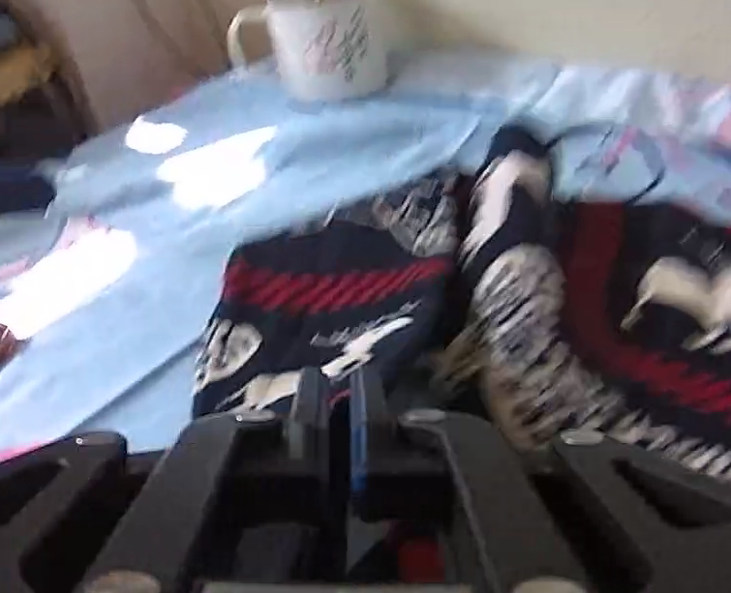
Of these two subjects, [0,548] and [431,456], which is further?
[431,456]

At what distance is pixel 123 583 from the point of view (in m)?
0.058

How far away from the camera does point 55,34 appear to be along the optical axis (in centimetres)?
65.6

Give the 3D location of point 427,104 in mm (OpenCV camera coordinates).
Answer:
(40, -121, 445)

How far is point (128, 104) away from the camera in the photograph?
73.3 centimetres

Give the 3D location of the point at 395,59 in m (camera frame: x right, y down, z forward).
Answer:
(0.023, -0.174, 0.510)

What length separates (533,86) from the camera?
0.436 meters

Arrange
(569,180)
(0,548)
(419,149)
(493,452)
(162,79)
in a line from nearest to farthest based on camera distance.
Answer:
1. (0,548)
2. (493,452)
3. (569,180)
4. (419,149)
5. (162,79)

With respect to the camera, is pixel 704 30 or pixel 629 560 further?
pixel 704 30

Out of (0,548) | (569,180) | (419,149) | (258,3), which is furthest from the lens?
(258,3)

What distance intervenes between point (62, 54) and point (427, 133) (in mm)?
458

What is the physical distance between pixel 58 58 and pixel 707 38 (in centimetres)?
60.5

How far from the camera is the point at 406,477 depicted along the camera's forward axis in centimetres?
8.7

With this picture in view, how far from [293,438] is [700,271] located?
0.233 meters

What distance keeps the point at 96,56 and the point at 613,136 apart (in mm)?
548

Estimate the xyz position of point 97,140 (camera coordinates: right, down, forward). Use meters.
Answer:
(-0.203, -0.115, 0.508)

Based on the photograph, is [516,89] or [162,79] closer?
[516,89]

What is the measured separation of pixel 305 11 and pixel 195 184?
0.533ft

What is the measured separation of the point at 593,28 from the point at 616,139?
0.112 m

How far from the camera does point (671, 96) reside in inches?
15.40

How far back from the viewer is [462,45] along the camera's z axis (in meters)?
0.502

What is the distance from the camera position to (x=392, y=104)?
1.478 ft

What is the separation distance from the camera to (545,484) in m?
0.082
